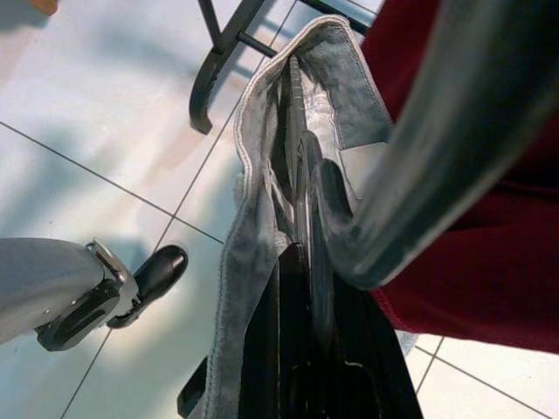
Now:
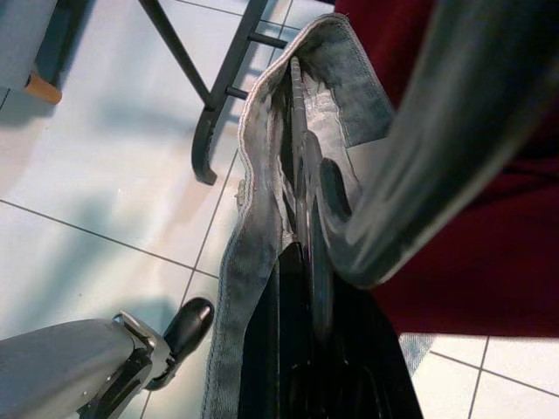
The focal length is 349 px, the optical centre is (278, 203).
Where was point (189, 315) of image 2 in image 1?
[162, 261]
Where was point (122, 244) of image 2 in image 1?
[102, 178]
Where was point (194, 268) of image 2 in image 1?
[173, 215]
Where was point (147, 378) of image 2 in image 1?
[111, 311]
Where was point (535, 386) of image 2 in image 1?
[480, 379]
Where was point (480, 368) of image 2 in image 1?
[434, 355]
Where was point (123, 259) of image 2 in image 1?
[100, 193]
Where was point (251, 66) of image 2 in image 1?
[266, 18]
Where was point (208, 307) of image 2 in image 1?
[181, 256]
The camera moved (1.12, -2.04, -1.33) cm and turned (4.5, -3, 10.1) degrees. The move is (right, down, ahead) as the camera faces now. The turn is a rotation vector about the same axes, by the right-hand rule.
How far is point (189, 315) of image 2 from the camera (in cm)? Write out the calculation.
Match in image 1: (162, 261)
Lens distortion: small
Without the rotation = (162, 261) rotated by (-4.5, 3, -10.1) degrees = (194, 306)
Shift in y = 306 - 315 = -9 px, too small to triangulate
Depth by eye ≈ 64.7 cm
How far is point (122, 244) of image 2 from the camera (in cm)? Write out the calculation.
Match in image 1: (102, 178)
Lens distortion: small
Without the rotation = (102, 178) rotated by (-4.5, 3, -10.1) degrees = (125, 235)
Shift in y = 235 - 244 = -9 px, too small to triangulate
Depth by eye ≈ 69.8 cm
